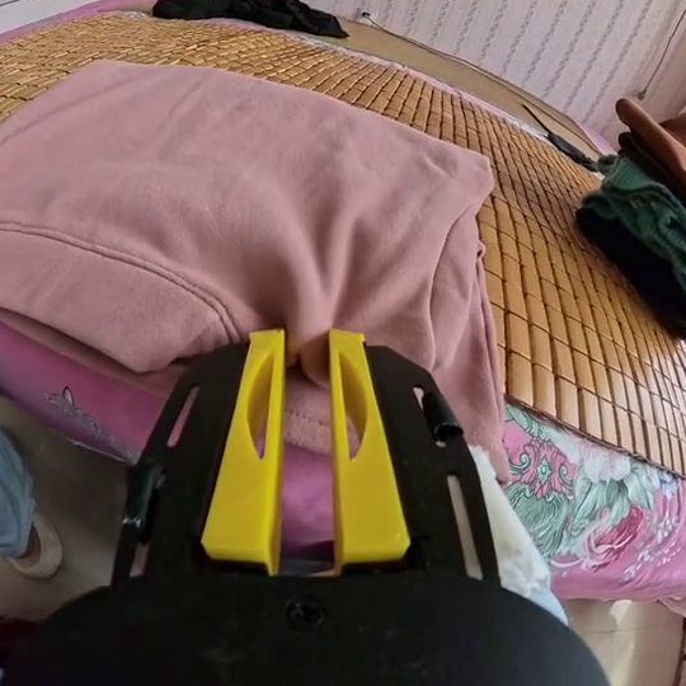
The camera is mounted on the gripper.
[request] Which is the more faraway one, the surface at <539, 55> or the surface at <43, 591>?
[reply] the surface at <539, 55>
[request] Ranking the surface at <390, 511> and the surface at <520, 328> by distance from the camera, which comes out farther?
[reply] the surface at <520, 328>
[request] Is the surface at <161, 600> nearer the camera than the surface at <572, 195>, or is it the reverse?
[reply] the surface at <161, 600>
[request] How far is the surface at <52, 512> from me, looking through this camera? No need to be exact.
[reply] roughly 18 inches
[request] Any idea how far the surface at <572, 195> is from the surface at <43, 591>? No need to be exact.
[reply] roughly 46 inches
[request] Give me the direct distance from the surface at <52, 512> to the surface at <520, 328>. No need to be exact.
[reply] roughly 30 inches
